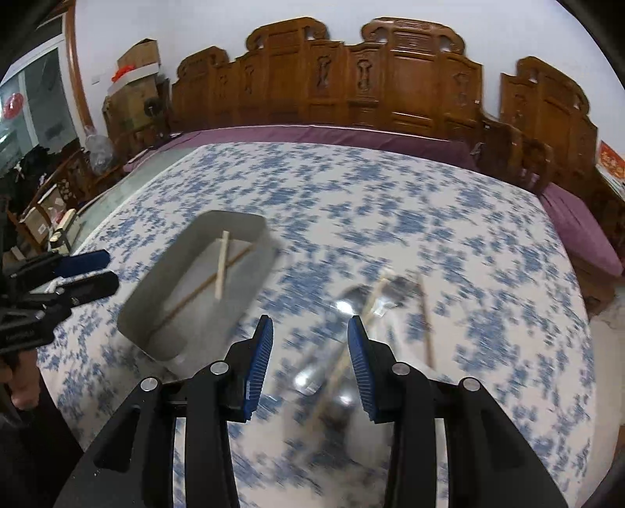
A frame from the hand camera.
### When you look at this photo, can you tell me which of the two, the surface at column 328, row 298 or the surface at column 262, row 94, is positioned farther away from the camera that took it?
the surface at column 262, row 94

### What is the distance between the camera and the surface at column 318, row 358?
22.4 cm

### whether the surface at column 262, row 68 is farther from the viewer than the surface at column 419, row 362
yes

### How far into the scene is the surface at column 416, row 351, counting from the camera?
21.6 cm

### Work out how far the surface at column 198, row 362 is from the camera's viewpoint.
19.6 cm

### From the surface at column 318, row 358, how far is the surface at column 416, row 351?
9.9 cm

